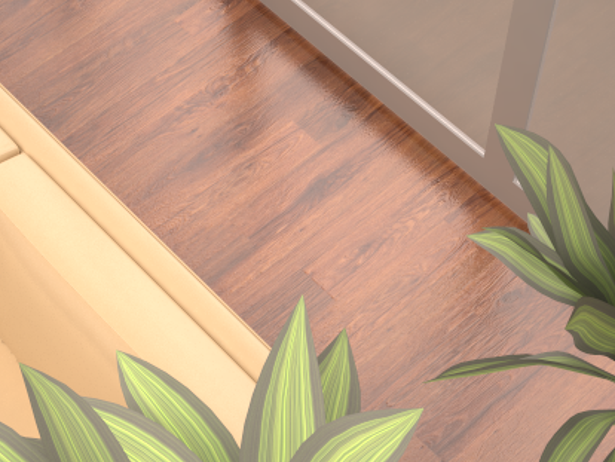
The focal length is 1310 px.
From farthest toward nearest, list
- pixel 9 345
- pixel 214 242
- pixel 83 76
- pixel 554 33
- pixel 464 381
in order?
1. pixel 83 76
2. pixel 214 242
3. pixel 464 381
4. pixel 554 33
5. pixel 9 345

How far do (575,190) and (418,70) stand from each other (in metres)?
1.81

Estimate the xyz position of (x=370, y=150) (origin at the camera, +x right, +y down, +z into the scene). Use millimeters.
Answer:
(164, -205, 3562)

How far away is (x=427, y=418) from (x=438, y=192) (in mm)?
656

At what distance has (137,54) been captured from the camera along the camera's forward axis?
3.76 m

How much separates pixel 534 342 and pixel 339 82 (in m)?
0.94

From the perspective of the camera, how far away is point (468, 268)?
3.35m

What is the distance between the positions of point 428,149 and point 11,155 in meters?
1.36

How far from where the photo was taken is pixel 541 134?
3.16 metres

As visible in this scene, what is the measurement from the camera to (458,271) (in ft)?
11.0

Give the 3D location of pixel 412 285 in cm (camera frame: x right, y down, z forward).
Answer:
(26, 14, 332)

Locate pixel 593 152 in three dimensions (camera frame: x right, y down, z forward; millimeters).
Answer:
(632, -167, 3040)

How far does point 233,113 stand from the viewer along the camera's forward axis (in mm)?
3637

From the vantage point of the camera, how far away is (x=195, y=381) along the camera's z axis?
222 cm

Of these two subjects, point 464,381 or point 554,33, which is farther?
point 464,381

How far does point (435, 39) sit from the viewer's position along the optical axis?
129 inches

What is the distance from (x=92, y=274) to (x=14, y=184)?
0.26 metres

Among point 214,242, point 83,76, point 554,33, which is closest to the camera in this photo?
point 554,33

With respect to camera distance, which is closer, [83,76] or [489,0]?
[489,0]

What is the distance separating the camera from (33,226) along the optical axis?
2.41 metres

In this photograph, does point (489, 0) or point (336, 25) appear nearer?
point (489, 0)

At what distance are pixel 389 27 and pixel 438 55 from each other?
17cm

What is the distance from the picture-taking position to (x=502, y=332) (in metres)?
3.24
